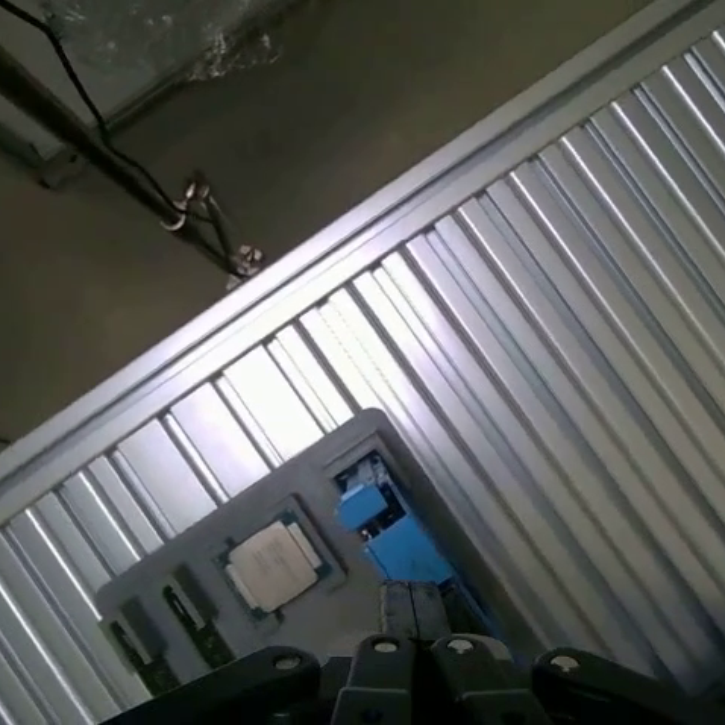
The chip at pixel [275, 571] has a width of 4.7 centimeters.
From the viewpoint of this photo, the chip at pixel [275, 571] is 33.6 centimeters away.
